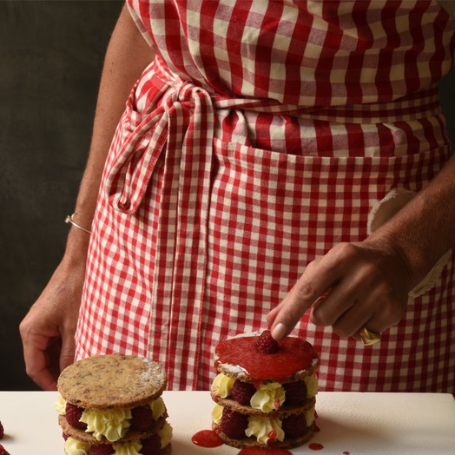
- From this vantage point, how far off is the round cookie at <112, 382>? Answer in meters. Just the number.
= 1.147
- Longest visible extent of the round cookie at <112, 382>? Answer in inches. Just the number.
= 3.4
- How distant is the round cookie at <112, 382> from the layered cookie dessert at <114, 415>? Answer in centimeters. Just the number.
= 3.2
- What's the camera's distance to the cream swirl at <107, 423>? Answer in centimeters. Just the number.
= 112.2
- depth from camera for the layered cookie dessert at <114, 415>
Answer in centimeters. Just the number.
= 112.5
